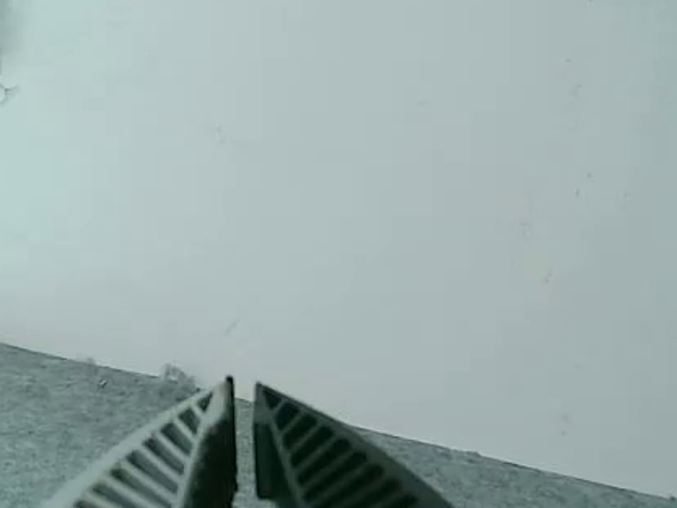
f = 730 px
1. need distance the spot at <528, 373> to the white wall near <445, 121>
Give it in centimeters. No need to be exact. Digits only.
17
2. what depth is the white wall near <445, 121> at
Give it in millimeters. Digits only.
446
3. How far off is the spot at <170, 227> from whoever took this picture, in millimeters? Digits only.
494
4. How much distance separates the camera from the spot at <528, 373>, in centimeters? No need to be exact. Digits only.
47
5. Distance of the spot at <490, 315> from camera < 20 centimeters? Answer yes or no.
no
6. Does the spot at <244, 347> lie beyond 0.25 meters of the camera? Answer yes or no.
yes
